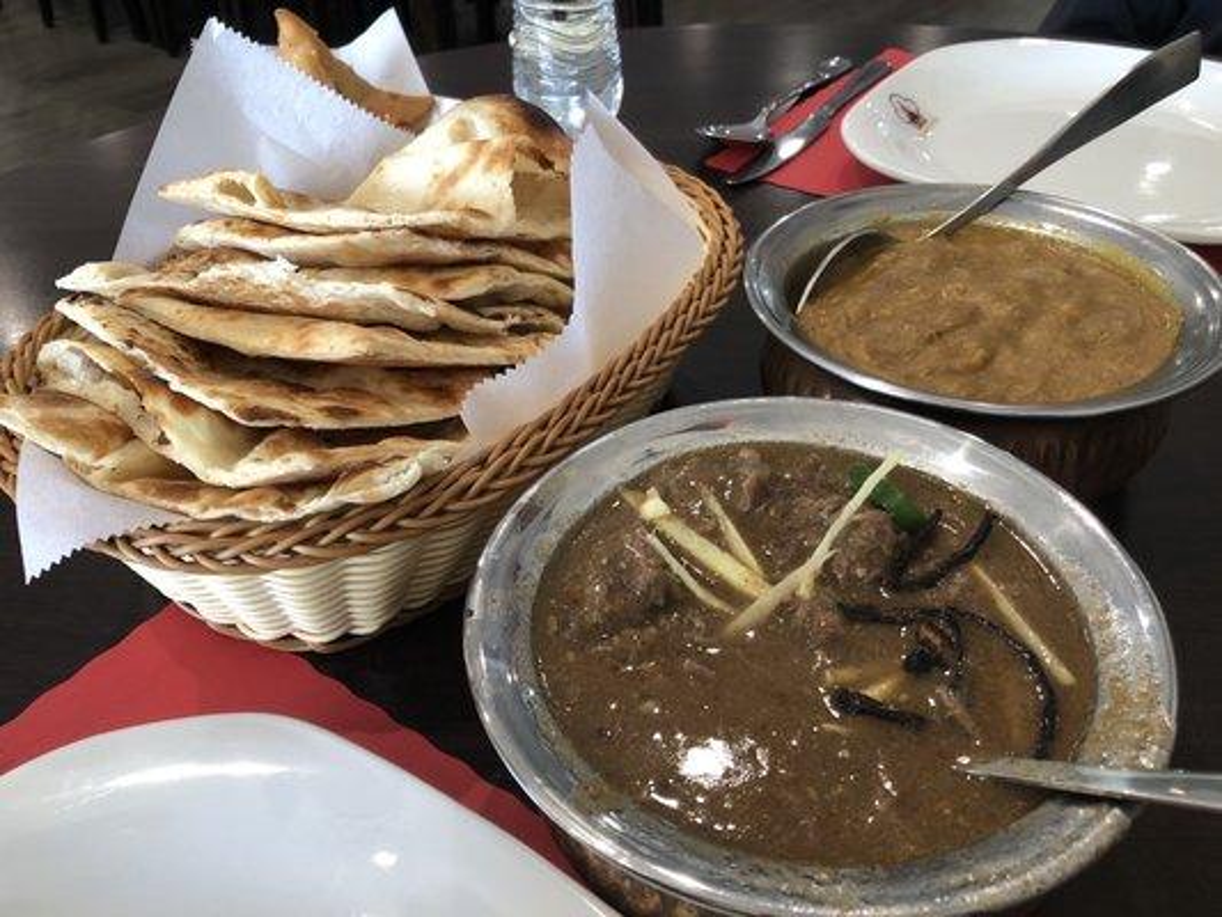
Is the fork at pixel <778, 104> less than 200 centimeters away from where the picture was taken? yes
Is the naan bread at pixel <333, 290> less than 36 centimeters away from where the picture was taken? no
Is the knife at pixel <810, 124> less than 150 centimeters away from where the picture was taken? yes
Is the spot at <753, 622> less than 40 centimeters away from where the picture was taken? no
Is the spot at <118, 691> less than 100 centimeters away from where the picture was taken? yes
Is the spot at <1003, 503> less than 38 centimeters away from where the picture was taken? no
